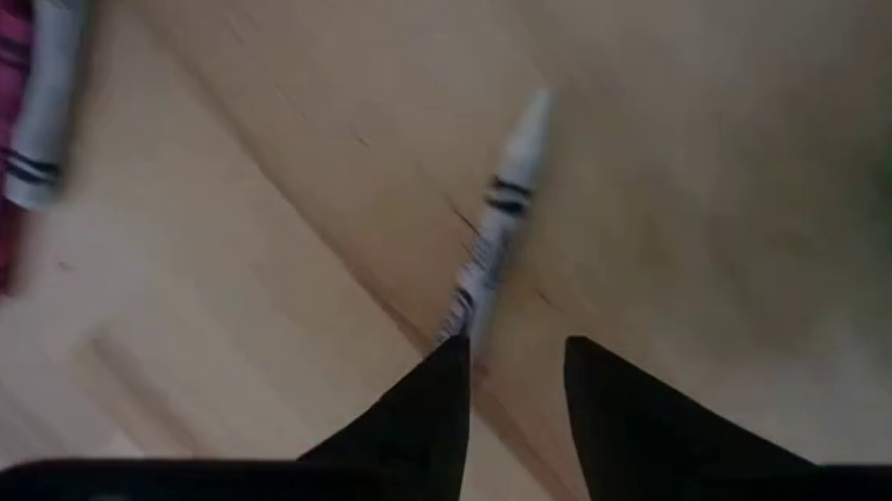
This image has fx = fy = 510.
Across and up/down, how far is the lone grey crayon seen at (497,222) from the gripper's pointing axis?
Left by 0.005 meters and up by 0.027 meters.
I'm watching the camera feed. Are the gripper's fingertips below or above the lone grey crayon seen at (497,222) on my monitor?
Below.
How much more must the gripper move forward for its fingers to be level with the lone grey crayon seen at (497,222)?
About 0.017 meters.
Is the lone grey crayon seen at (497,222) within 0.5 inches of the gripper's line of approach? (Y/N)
N
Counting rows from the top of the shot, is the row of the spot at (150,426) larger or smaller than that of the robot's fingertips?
Larger.
